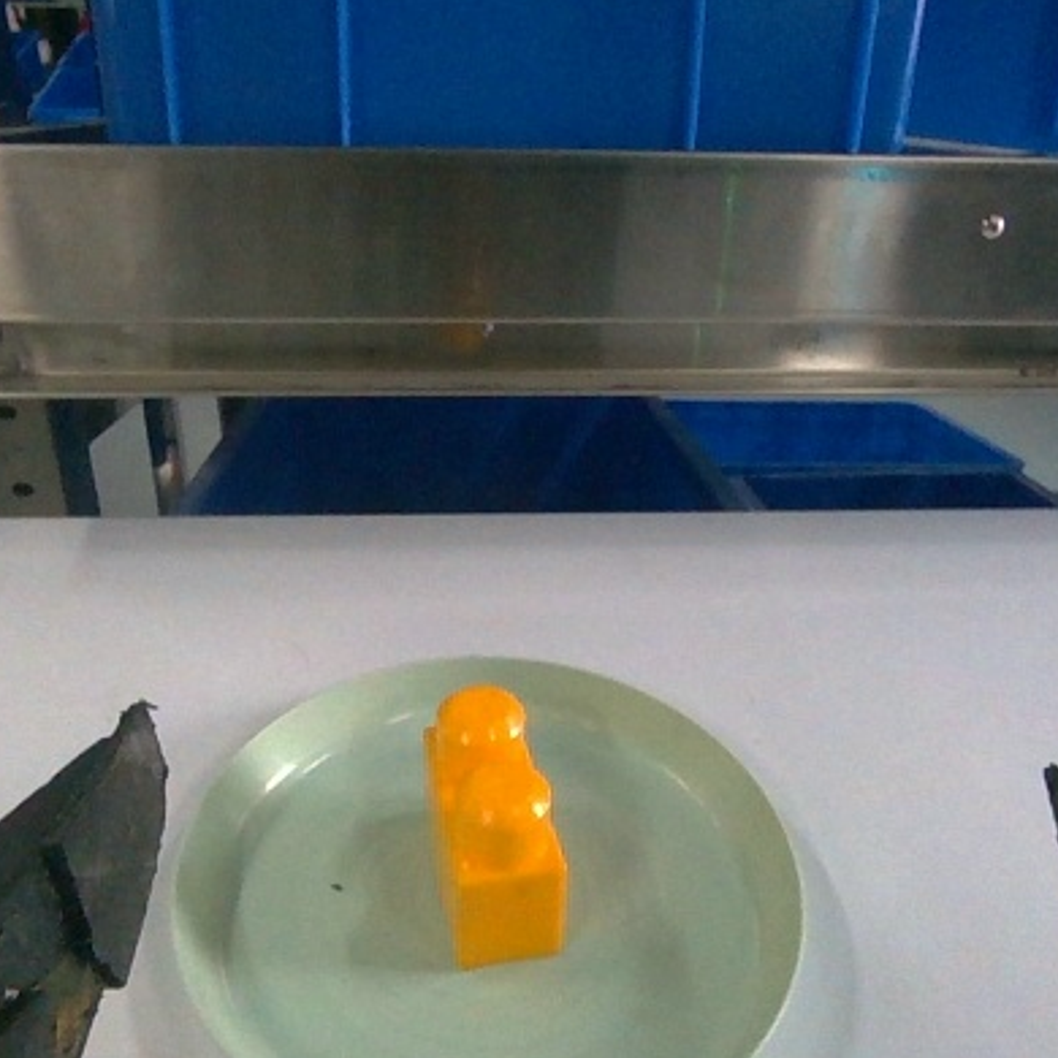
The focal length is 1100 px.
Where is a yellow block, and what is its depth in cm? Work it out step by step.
Position in the image: (497, 823)
Edges: (472, 685), (518, 960)
Size in pixels = √((518 - 472)² + (960 - 685)²) = 279 px
Physical size ≈ 7.7 cm
Distance = focal length · physical size / size in pixels = 1100 · 7.7 / 279 = 30.4 cm
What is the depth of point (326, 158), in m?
0.42
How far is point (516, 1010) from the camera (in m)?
0.29
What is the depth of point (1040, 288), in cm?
46.4
